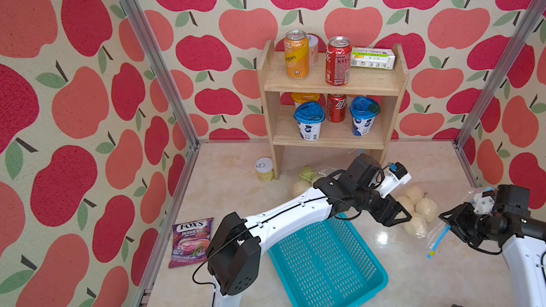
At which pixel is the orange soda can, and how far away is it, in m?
(296, 66), 0.757 m
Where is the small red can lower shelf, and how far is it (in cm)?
(337, 104), 92.3 cm
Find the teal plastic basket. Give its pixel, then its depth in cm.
(328, 272), 87.9 cm
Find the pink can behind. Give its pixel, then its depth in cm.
(312, 61), 82.9 cm
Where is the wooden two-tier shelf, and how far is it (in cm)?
(389, 84), 77.9 cm
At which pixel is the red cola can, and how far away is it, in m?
(338, 63), 0.709 m
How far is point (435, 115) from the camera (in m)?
1.174
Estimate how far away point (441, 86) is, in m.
1.071
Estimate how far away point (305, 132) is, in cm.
91.1
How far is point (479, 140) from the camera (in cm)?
114.1
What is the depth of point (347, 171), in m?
0.640
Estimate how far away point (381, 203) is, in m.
0.692
